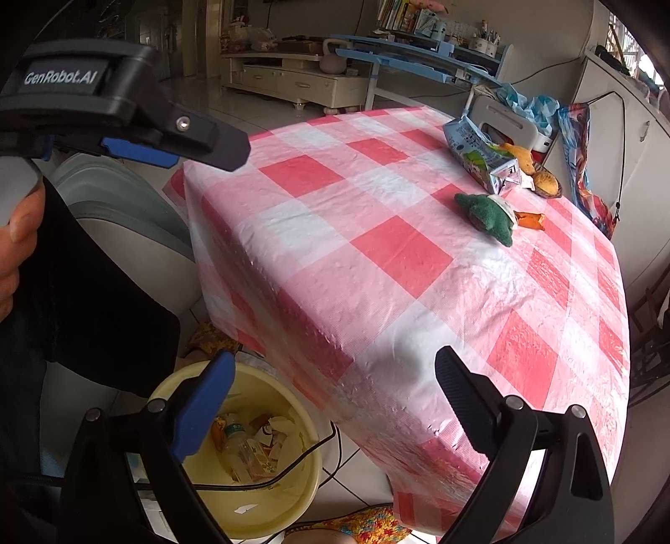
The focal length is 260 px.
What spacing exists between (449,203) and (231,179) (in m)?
0.20

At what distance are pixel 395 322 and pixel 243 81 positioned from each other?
246.3 centimetres

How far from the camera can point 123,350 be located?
0.22 m

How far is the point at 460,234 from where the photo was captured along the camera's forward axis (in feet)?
0.63

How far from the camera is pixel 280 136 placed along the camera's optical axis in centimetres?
25.1

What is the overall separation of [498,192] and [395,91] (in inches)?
58.27

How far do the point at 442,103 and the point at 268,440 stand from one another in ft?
5.43

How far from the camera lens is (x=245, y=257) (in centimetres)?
15.8

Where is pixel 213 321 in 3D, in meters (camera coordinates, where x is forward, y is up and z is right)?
(0.371, -0.063, -0.191)

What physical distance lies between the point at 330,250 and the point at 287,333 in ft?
0.21

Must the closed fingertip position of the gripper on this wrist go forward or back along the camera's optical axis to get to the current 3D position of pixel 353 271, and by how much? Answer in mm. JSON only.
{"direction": "forward", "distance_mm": 22}

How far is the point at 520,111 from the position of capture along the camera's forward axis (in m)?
0.69

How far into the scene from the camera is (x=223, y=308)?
32.9 centimetres

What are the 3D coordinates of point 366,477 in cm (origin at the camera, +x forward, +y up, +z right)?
(40.2, -39.3, 6.2)

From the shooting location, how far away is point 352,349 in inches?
4.87

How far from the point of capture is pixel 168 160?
138 millimetres

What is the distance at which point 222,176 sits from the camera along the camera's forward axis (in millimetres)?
193

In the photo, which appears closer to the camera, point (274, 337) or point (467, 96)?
point (274, 337)

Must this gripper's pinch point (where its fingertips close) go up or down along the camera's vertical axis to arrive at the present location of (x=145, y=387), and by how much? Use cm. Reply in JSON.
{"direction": "down", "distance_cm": 10.6}

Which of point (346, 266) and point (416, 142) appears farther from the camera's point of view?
point (416, 142)

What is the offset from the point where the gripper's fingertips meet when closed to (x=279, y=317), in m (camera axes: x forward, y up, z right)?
(0.037, 0.012, -0.038)

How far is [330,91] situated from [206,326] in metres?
1.43

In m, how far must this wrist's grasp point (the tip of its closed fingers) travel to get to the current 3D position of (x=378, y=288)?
0.04

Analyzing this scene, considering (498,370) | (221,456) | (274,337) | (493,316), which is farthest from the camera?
(221,456)

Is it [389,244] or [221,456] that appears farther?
[221,456]

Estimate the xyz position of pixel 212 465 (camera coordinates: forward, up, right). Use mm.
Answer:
(338, -336, -222)

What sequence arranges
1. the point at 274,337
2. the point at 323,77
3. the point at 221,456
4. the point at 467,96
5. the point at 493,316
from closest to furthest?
1. the point at 493,316
2. the point at 274,337
3. the point at 221,456
4. the point at 467,96
5. the point at 323,77
